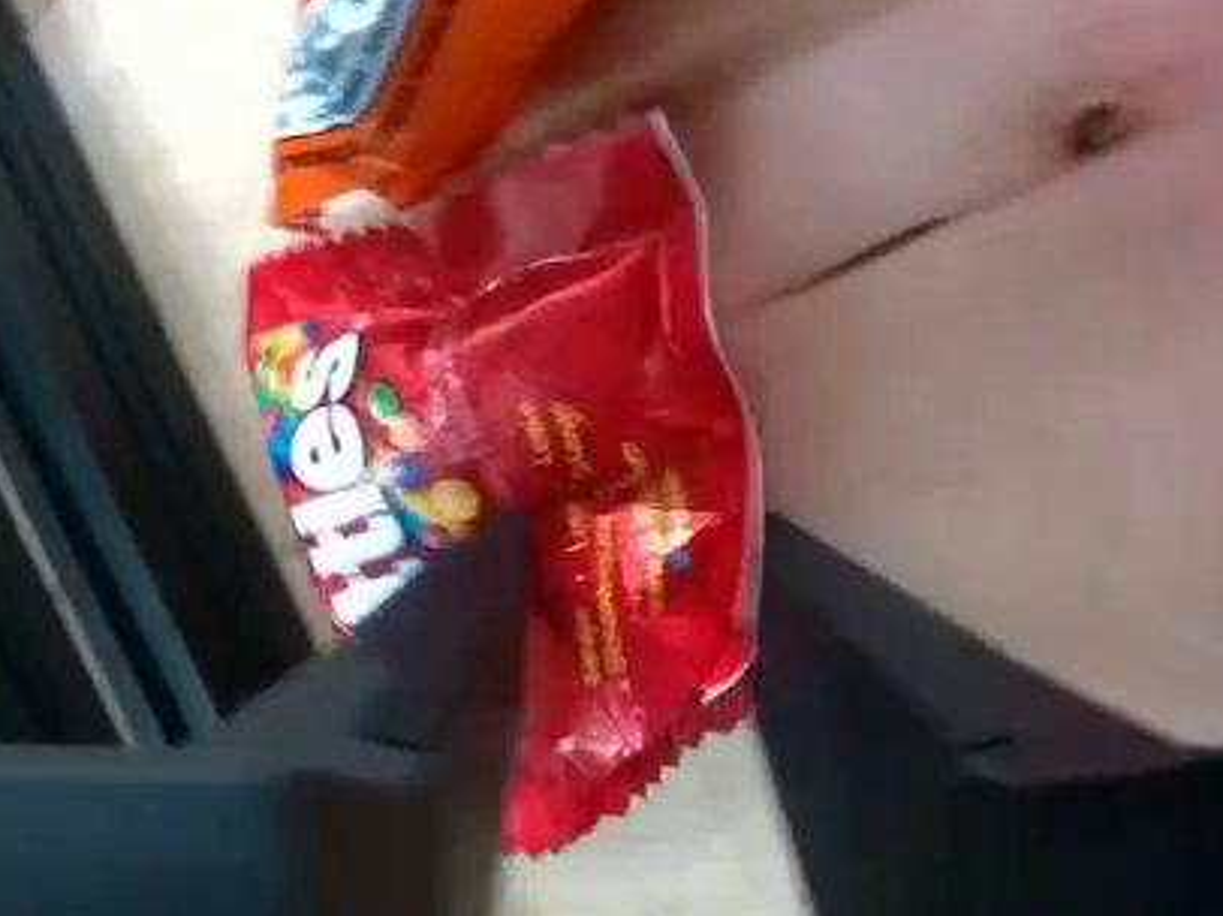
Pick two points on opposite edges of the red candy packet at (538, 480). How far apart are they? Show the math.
Physical span: about 5.8 cm
Edge pixels: (438, 203), (650, 787)
Span in pixels = sqrt((650 - 438)^2 + (787 - 203)^2) = 621 px
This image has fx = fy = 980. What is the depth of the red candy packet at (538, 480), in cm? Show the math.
Distance from the camera = focal length * physical span / span in pixels = 980 * 5.8 / 621 = 9.2 cm
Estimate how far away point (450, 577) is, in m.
0.085
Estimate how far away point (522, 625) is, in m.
0.089
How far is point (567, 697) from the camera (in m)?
0.090
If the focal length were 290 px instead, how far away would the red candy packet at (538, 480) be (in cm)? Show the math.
Distance from the camera = focal length * physical span / span in pixels = 290 * 5.8 / 621 = 2.7 cm
